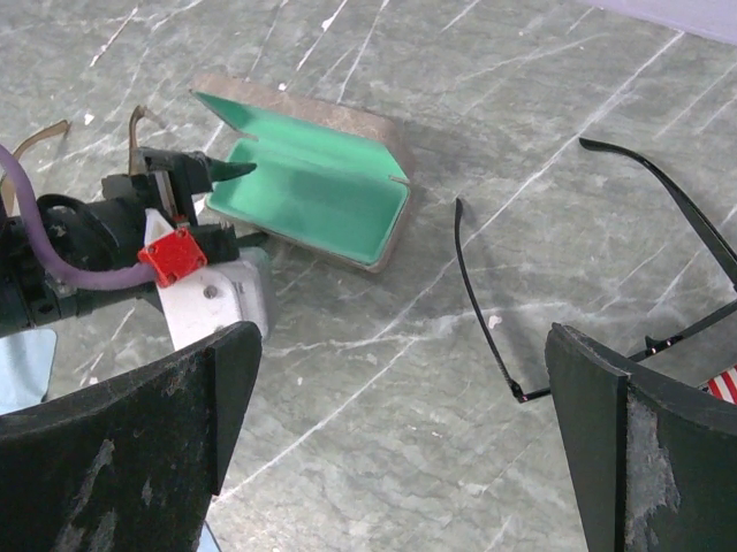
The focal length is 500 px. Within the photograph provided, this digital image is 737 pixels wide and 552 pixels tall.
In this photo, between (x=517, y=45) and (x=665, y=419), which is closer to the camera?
(x=665, y=419)

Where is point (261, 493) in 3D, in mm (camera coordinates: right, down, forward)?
(-70, 146, 344)

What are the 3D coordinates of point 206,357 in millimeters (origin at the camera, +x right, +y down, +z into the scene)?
(-37, 19, 120)

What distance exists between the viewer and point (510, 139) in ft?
1.173

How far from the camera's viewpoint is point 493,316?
32.5 centimetres

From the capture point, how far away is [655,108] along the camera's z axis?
32.8cm

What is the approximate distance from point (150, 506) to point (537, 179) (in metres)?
0.313

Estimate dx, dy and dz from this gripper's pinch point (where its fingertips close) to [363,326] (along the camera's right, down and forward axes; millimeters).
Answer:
(-13, 17, 205)

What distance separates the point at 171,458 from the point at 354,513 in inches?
9.73

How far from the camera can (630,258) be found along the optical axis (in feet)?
1.004

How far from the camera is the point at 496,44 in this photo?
0.385m

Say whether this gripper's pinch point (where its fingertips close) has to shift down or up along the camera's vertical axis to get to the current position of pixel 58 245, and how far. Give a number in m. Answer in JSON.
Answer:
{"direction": "up", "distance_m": 0.033}

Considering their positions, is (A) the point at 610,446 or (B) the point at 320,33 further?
(B) the point at 320,33

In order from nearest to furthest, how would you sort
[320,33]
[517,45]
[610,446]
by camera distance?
[610,446], [517,45], [320,33]

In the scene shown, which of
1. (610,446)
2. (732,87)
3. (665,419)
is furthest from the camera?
(732,87)

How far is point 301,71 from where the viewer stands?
1.451 ft

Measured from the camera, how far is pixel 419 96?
1.294 feet

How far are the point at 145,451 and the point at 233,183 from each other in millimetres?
356

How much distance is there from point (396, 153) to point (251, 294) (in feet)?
0.459

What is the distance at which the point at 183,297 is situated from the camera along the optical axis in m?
0.227

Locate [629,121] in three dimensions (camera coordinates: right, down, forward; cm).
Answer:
(18.3, -10.9, 33.1)

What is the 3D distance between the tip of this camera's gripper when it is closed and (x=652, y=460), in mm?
81

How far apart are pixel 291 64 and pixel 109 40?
0.224 m

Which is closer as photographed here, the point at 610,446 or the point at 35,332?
the point at 610,446

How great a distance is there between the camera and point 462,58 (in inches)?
15.42

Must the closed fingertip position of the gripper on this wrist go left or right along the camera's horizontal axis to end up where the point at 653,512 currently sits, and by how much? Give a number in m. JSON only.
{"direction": "right", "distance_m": 0.037}

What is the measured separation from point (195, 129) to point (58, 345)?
0.216 metres
